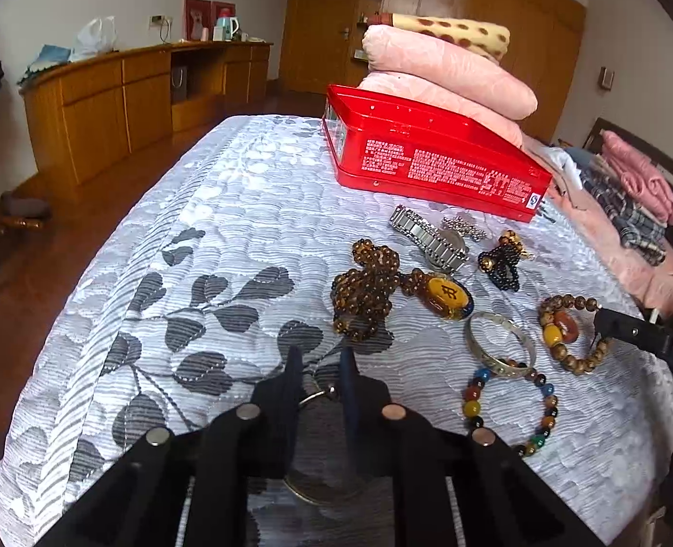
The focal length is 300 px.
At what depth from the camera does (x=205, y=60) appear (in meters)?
1.631

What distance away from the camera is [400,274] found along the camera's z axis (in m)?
0.174

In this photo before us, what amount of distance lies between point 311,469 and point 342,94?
0.448 m

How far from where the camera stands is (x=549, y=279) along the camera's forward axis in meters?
0.219

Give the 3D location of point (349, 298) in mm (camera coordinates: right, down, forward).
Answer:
(6, 12, 143)

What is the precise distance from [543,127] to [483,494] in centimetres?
390.2

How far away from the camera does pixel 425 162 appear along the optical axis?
0.242 m

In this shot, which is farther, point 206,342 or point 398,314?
point 398,314

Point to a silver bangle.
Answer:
[319,492]

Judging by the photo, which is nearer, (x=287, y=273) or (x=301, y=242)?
(x=287, y=273)

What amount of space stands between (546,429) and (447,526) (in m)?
0.118

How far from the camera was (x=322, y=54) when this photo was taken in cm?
310.0

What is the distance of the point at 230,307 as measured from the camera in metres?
0.140

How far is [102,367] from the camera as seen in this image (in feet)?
0.318

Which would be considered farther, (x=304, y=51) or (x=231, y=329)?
(x=304, y=51)

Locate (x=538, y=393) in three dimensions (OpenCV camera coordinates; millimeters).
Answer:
(116, 66, 129)

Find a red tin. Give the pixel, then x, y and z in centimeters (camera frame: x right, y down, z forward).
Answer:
(435,167), at (9.0, -9.6, 24.6)

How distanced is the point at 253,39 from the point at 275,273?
283.8 centimetres

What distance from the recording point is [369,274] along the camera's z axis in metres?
0.159
